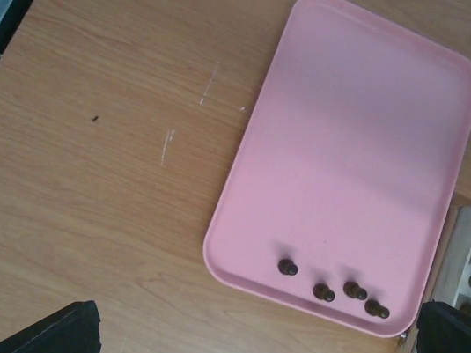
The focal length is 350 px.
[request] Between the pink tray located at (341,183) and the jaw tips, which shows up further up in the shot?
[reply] The pink tray located at (341,183)
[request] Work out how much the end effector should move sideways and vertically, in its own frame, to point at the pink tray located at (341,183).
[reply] 82 mm right; 60 mm down
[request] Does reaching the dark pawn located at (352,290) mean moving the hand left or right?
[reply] Right
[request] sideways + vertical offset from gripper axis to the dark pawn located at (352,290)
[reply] 90 mm right; 147 mm down
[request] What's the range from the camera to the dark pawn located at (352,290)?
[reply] 331 mm
